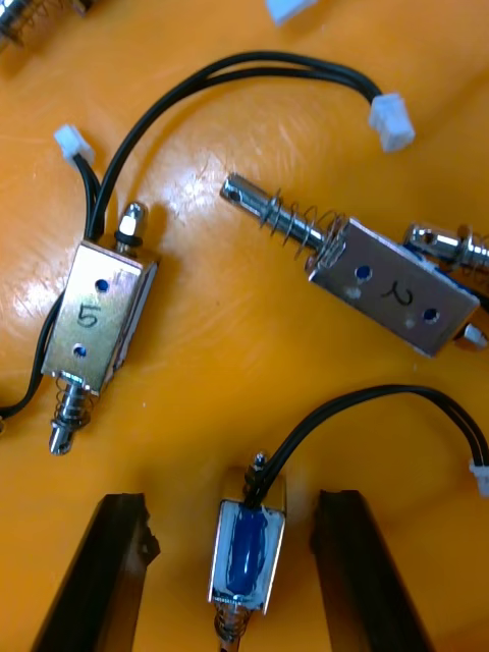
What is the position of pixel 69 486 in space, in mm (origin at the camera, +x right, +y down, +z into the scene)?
(-45, 47, 109)

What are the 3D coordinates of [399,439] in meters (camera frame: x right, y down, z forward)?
(0.040, 0.030, 0.096)

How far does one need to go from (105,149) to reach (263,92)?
0.036 m

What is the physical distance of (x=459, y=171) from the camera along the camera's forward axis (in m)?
0.081

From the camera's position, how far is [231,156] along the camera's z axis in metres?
0.085

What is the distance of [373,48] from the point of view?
7.7 centimetres

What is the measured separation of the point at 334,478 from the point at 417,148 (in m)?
0.078

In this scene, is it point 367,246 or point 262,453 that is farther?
point 262,453

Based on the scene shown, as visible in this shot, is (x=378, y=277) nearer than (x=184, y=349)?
Yes

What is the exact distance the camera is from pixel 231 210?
8.8cm

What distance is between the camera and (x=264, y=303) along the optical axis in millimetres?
92

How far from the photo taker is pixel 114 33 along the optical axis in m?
0.082

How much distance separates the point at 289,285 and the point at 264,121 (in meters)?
0.035

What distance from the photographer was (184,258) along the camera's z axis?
0.091m

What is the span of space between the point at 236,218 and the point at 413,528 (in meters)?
0.089

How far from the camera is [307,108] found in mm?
81

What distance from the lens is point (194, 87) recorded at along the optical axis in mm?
76

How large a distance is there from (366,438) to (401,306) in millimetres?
38

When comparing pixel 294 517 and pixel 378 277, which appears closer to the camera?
pixel 378 277

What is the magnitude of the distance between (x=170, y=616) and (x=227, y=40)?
0.488 feet

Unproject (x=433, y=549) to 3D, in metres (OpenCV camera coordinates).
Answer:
(0.051, 0.060, 0.102)
